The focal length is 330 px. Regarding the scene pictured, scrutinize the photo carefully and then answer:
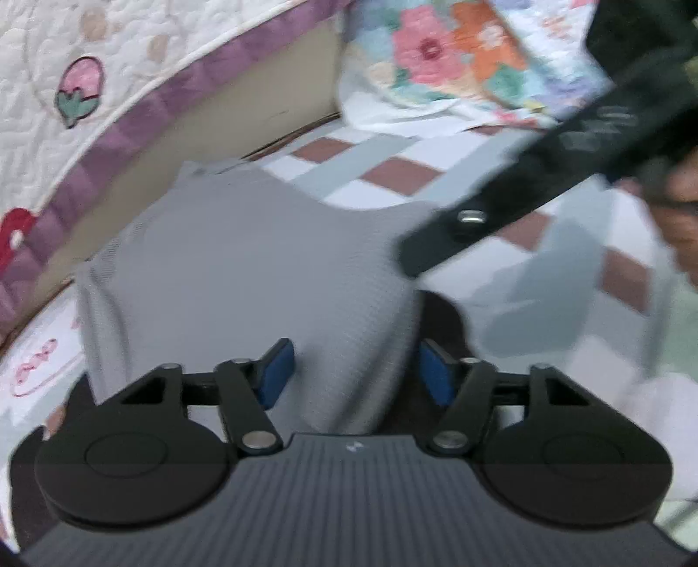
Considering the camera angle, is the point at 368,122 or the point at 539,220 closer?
the point at 539,220

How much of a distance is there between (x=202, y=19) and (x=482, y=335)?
1.397 feet

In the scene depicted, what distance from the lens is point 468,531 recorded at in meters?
0.04

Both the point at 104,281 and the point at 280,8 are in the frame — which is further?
the point at 280,8

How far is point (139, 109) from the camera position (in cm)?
27.0

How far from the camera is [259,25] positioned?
0.974ft

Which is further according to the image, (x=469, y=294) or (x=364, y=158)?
(x=364, y=158)

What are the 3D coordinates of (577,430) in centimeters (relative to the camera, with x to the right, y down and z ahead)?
(5.0, 3.5, 5.5)

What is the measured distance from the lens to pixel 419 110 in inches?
17.48

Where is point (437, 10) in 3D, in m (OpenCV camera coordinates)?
(0.138, -0.445, 0.397)

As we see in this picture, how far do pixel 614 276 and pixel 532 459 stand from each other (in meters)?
0.23

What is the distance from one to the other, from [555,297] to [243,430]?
208 millimetres

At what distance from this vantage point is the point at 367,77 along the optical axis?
451 mm

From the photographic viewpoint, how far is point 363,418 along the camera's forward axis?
14.5 cm

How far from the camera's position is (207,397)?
9.2 cm

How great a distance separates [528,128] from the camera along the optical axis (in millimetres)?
390

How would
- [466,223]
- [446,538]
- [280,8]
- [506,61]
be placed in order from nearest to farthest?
1. [446,538]
2. [466,223]
3. [280,8]
4. [506,61]

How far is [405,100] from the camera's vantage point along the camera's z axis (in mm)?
469

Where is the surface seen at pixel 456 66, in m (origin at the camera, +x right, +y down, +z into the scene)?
(0.180, -0.369, 0.467)

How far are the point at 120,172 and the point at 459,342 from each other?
39.0 centimetres

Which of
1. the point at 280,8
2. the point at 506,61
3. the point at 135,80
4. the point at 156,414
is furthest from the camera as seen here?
the point at 506,61

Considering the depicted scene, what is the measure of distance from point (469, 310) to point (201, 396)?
0.16 metres

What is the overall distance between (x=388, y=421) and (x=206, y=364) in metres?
0.11
